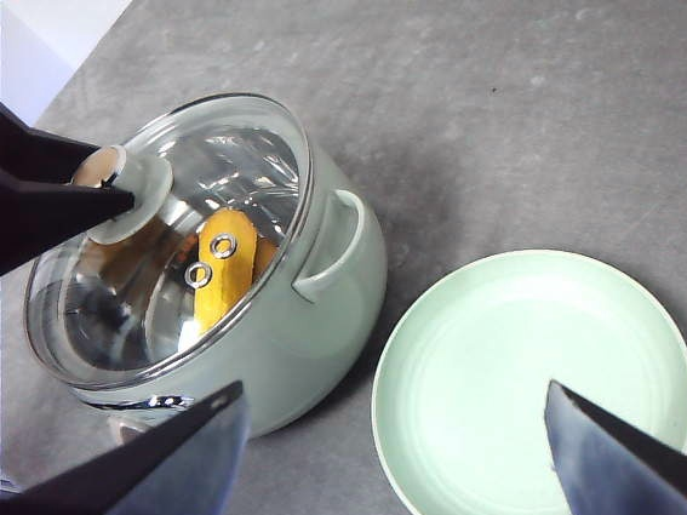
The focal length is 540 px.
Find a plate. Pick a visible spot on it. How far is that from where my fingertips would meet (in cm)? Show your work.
Where the fingertips would meet: at (397, 394), depth ≈ 13.4 cm
Plate: at (517, 320), depth ≈ 39.0 cm
Ahead = object depth - fingertip depth = 39.0 - 13.4 = 25.6 cm
Right of the fingertips ≈ 8.6 cm
Down from the fingertips ≈ -0.4 cm
Total distance = √(ahead² + right² + down²) = √(25.6² + 8.6² + (-0.4)²) = 27.0 cm
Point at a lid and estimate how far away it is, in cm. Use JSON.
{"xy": [143, 290], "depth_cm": 47.3}
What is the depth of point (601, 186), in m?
0.42
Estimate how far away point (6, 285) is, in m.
0.72
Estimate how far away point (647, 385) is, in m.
0.33
